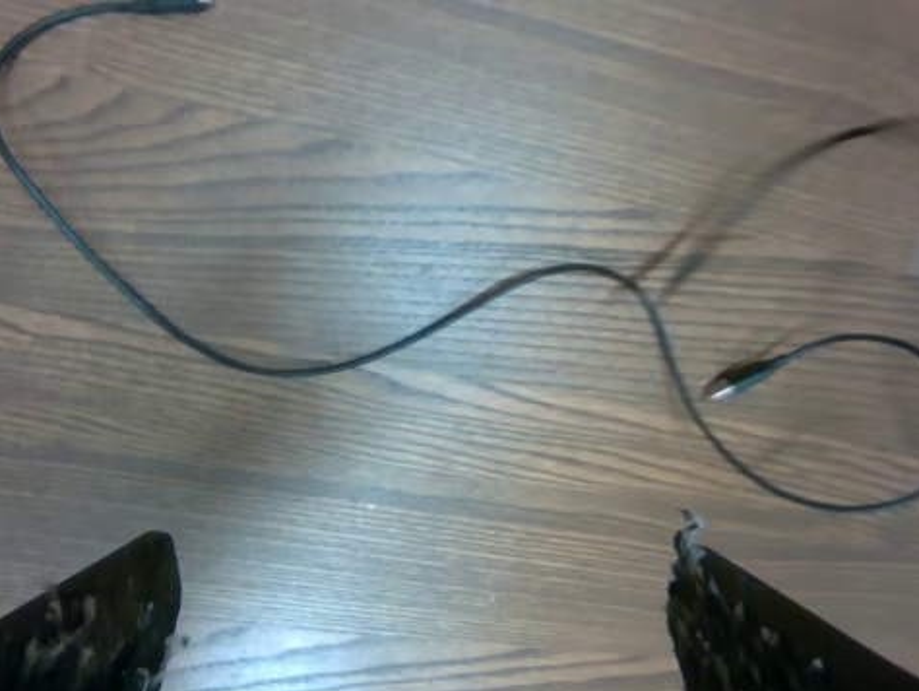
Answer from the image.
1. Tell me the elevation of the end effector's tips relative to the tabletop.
Roughly 10.7 in
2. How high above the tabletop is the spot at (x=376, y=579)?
Roughly 0.0 in
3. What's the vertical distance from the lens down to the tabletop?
Roughly 14.3 in
